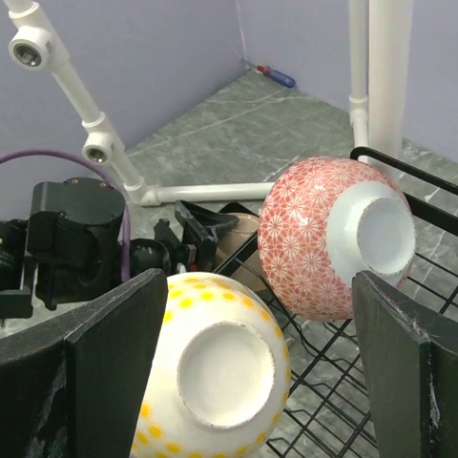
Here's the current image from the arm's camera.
The pink bowl located at (311, 239) is located 0.097m from the end effector's fingertips.
